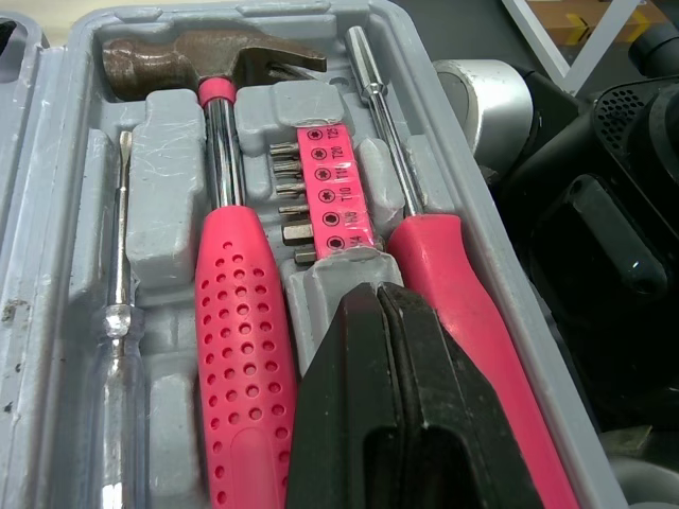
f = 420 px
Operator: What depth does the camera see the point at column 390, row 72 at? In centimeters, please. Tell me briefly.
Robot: Roughly 15.0 cm from the viewpoint.
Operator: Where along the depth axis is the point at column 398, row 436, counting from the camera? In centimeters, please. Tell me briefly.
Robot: Roughly 5.8 cm from the viewpoint.
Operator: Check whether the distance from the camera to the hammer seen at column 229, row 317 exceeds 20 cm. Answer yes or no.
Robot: No
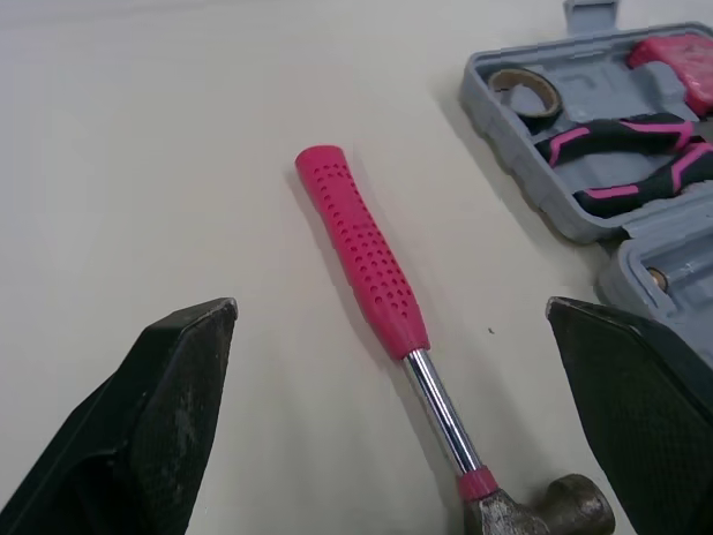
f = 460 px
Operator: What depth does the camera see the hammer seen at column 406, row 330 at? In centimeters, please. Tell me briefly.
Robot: Roughly 16.7 cm from the viewpoint.
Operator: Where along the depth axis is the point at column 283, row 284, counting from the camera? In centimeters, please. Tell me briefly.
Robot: Roughly 18.4 cm from the viewpoint.
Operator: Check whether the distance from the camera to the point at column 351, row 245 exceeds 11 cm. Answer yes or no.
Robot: Yes
